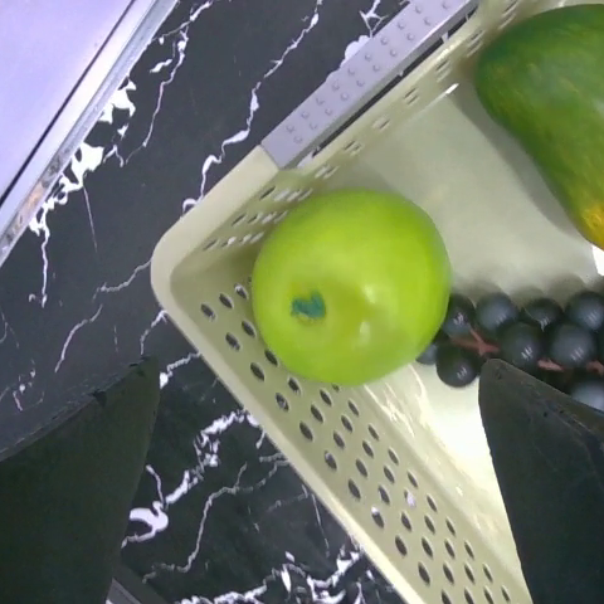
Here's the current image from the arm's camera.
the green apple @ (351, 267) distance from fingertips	5.2 cm
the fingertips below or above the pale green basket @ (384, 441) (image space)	above
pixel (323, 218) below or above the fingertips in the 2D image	above
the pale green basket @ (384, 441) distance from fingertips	12.0 cm
